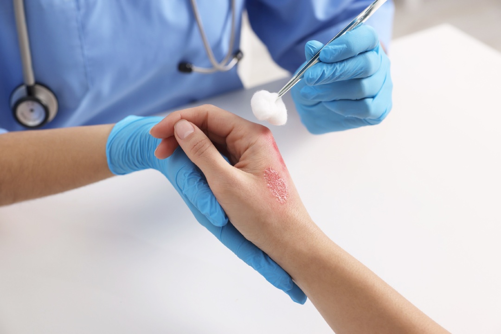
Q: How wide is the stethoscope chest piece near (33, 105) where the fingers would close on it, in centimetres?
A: 4.4
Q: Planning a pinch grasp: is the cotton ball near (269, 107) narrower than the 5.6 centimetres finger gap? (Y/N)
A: Y
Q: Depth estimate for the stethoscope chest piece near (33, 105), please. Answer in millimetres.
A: 577
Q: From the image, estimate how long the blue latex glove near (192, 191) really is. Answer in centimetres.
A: 22.1
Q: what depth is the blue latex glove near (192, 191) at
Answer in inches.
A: 19.4
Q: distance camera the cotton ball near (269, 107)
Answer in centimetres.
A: 47.6
